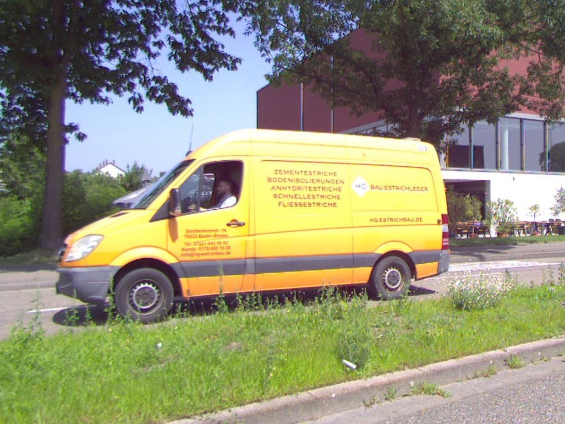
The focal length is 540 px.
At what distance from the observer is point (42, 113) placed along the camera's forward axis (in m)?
15.6

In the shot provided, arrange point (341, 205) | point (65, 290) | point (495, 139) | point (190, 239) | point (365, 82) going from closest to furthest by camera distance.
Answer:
1. point (190, 239)
2. point (341, 205)
3. point (65, 290)
4. point (365, 82)
5. point (495, 139)

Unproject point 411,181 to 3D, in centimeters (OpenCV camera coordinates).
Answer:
(211, -47, 867)

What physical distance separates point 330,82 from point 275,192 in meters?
11.2

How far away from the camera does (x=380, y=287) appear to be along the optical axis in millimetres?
9516

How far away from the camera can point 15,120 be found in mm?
18129

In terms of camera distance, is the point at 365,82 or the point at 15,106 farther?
the point at 365,82

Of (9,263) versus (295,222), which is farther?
(9,263)

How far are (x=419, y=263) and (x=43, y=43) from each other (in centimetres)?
1125

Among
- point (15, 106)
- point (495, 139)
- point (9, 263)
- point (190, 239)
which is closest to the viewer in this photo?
point (190, 239)

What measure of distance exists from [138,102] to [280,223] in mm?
9520

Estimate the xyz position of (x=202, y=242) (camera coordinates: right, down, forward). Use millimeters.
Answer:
(-1037, 381, 7571)

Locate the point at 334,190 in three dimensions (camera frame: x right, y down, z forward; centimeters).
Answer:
(81, -31, 826)

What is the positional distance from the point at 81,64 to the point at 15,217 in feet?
39.8

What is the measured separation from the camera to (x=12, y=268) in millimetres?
13692

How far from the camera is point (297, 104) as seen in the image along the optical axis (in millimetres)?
49638

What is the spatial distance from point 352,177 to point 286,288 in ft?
8.03

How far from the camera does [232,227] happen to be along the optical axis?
770cm

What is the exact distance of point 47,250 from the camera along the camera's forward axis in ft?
52.3

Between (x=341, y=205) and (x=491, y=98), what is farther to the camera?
(x=491, y=98)

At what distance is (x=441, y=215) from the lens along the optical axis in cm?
886

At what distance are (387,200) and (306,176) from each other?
4.56 feet

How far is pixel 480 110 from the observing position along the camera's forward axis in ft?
69.3
